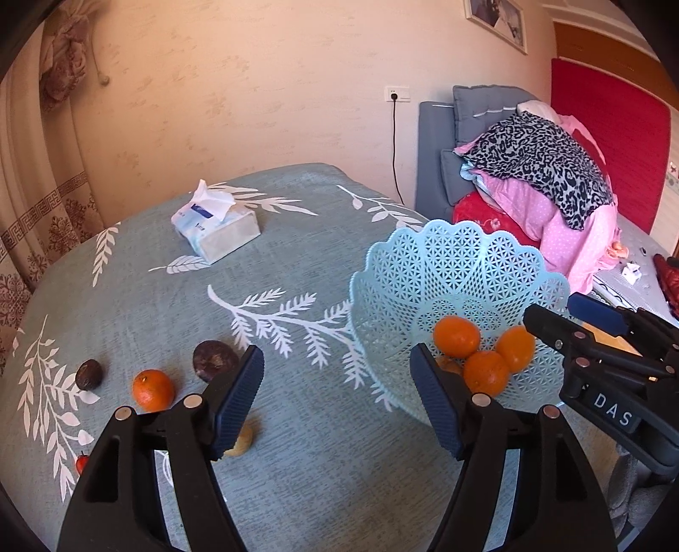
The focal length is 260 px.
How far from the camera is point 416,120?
1.268m

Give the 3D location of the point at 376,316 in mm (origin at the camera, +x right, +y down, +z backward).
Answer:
(33, 30, -216)

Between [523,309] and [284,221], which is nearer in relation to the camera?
[523,309]

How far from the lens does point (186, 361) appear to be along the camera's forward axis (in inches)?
8.36

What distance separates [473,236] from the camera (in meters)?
0.251

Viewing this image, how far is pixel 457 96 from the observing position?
1052 millimetres

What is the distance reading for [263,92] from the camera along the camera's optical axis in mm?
850

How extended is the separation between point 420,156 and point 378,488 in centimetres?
160.8

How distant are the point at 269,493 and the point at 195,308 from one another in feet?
0.673

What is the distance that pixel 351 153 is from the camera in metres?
1.216

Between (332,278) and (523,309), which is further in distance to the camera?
(332,278)

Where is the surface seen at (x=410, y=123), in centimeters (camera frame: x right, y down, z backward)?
(42.0, -89.7, -126.2)

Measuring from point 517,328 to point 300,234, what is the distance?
28.8 cm

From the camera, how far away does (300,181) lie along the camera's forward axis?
1.583ft

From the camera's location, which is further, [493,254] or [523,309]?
[493,254]

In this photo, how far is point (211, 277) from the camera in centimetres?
29.5

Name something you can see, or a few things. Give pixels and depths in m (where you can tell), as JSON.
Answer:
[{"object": "small red fruit", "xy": [82, 463]}, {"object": "light-blue lattice basket", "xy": [446, 238], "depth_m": 0.258}, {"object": "tissue pack", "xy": [217, 229], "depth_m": 0.304}]

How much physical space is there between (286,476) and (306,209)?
0.373 metres
